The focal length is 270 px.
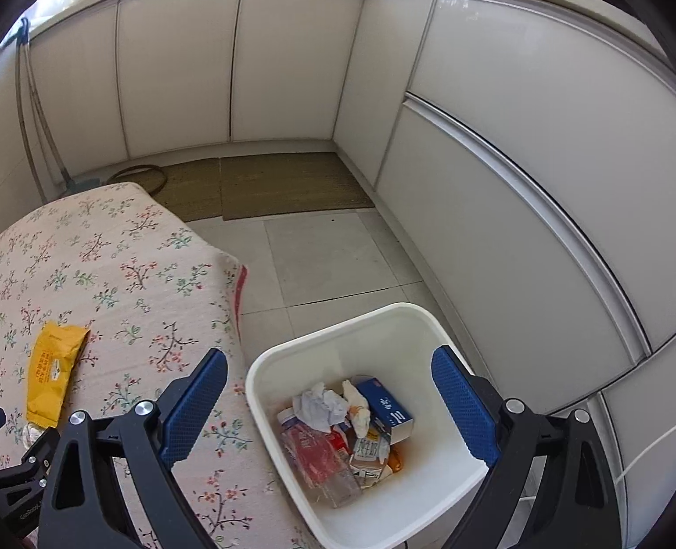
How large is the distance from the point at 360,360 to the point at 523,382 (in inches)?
12.83

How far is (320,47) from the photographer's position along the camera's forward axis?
675 mm

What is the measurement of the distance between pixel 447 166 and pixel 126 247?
590 millimetres

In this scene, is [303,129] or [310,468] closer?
[310,468]

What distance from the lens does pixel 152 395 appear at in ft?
0.614

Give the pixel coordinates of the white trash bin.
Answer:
[445, 339]

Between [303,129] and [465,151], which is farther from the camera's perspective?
[303,129]

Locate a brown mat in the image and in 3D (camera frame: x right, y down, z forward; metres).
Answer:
(269, 185), at (-0.228, -0.299, 0.856)

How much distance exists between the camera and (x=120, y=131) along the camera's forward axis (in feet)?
2.001

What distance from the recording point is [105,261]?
25.8 centimetres

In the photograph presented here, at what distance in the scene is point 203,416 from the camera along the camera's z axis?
0.258ft

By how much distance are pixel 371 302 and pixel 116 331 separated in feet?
1.740

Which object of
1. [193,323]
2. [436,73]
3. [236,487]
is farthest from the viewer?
[436,73]

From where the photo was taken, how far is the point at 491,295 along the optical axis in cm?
45.6

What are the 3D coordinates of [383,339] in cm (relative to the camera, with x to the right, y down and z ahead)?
(5.7, 8.1, 33.0)

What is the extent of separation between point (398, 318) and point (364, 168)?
2.128 feet

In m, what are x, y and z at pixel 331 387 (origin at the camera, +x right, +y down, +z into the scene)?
(-0.010, 0.177, 0.398)

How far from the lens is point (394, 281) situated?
0.695m

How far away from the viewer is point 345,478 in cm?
31.8

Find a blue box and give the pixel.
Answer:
[390, 409]
